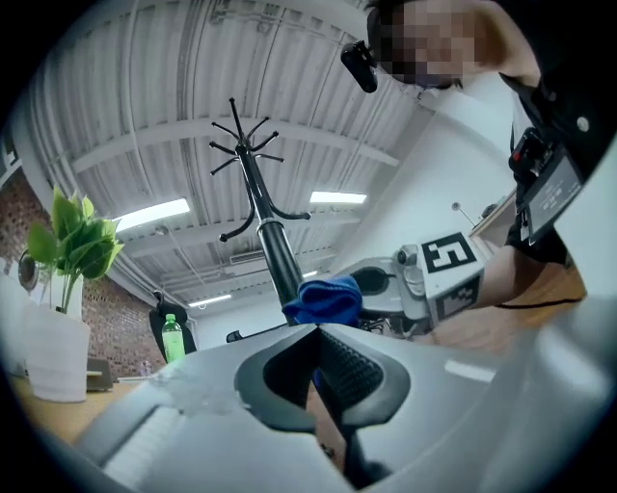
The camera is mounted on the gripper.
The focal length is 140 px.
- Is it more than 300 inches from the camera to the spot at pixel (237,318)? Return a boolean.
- false
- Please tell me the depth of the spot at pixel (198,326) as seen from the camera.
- around 3600 millimetres
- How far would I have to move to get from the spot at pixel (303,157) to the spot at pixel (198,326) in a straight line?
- around 5492 millimetres
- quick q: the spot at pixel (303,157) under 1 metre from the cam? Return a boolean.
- false
